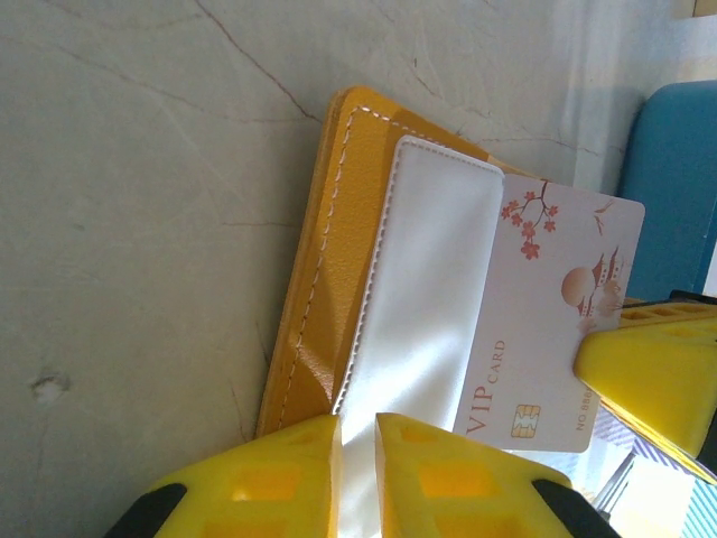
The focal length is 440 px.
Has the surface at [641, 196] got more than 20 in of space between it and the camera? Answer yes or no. no
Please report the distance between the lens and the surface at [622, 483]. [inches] approx. 24.9 in
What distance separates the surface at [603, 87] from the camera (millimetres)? approx. 190 mm
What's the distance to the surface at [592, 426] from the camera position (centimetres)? approx. 15.0 cm
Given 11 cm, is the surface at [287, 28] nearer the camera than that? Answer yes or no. yes
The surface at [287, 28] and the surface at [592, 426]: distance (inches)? approx. 6.1 in
